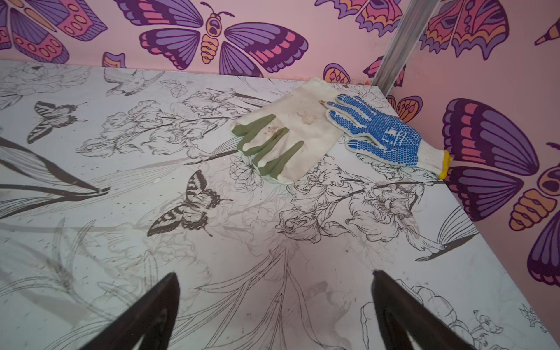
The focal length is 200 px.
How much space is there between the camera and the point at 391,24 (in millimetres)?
409

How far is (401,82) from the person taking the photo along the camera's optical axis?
1.466ft

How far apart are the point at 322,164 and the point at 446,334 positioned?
24.1 centimetres

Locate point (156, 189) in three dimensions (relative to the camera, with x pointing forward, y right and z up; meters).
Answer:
(0.241, -0.145, -0.020)

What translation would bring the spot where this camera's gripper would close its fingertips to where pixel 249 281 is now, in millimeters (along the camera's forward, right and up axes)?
(97, -25, -49)

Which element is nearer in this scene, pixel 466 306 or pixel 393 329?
pixel 393 329

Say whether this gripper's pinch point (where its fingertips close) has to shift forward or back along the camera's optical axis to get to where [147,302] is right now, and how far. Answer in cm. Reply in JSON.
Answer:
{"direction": "back", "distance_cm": 2.0}

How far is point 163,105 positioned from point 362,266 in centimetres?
37.2

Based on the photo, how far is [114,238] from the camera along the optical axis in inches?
7.96

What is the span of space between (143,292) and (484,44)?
0.514 metres

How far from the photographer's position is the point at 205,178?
0.258 meters

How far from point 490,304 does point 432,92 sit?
12.68 inches

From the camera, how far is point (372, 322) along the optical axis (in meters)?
0.182

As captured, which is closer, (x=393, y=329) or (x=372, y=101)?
(x=393, y=329)

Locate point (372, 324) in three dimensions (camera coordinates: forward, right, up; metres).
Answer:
(0.180, 0.089, -0.131)

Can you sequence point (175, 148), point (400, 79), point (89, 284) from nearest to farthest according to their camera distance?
point (89, 284), point (175, 148), point (400, 79)

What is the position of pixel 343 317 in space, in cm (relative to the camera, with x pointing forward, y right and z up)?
(18.2, 6.3, -12.5)

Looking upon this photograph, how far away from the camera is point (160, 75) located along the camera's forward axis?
393 mm

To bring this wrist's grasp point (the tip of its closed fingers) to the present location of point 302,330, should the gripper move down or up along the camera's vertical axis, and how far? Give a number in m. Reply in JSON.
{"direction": "down", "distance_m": 0.079}

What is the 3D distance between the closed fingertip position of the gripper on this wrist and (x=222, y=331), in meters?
0.114

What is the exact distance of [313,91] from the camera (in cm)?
40.6

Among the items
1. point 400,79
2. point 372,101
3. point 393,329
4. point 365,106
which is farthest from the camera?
point 400,79

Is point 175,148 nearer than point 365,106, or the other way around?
point 175,148

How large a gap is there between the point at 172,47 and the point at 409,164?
49.0 cm

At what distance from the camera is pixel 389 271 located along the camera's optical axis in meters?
0.211

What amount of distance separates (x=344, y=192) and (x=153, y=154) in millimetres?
266

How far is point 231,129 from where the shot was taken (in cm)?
30.4
